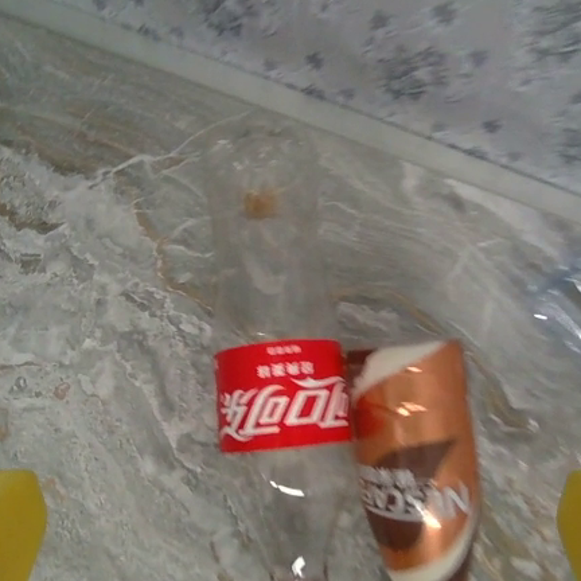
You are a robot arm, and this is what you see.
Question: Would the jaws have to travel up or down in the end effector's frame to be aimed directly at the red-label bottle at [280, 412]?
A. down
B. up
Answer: A

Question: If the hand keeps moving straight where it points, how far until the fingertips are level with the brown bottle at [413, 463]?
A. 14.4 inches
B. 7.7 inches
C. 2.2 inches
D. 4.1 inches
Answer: D

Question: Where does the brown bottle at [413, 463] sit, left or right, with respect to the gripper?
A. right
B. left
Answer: A

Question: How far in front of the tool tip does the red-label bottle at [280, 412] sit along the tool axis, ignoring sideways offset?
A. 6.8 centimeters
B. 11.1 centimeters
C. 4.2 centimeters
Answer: B

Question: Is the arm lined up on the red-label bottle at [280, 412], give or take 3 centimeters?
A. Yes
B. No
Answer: B

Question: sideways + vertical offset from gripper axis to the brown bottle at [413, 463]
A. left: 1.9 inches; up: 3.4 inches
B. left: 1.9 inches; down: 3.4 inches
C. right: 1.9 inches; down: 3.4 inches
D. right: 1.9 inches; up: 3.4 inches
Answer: C

